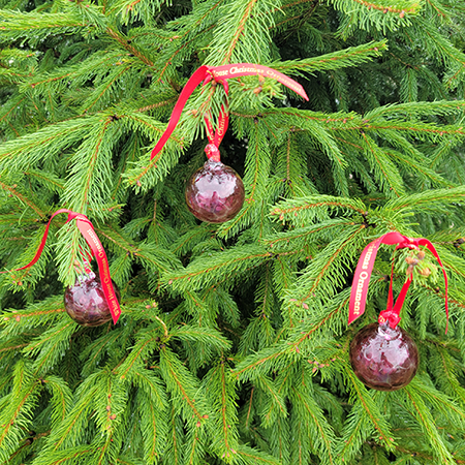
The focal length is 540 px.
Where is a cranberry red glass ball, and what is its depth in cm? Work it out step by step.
Position in the image: (383, 357)
Edges: (355, 335), (411, 378)
Apparent size = √((411 - 355)² + (378 - 335)²) = 71 px
Actual size ≈ 6.4 cm
Depth = focal length × actual size / apparent size = 540 × 6.4 / 71 = 48.7 cm
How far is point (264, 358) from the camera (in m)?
0.607
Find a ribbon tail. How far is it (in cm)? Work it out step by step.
Position in the image: (101, 265)
Edges: (84, 217), (118, 318)
Apparent size = √((118 - 84)² + (318 - 217)²) = 107 px
Actual size ≈ 10.0 cm
Depth = focal length × actual size / apparent size = 540 × 10.0 / 107 = 50.5 cm
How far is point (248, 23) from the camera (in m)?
0.466
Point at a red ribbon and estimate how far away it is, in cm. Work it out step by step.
Position in the image: (222, 80)
Edges: (150, 156), (274, 69)
Apparent size = √((274 - 150)² + (156 - 69)²) = 151 px
Actual size ≈ 11.9 cm
Depth = focal length × actual size / apparent size = 540 × 11.9 / 151 = 42.6 cm
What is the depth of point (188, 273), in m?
0.605
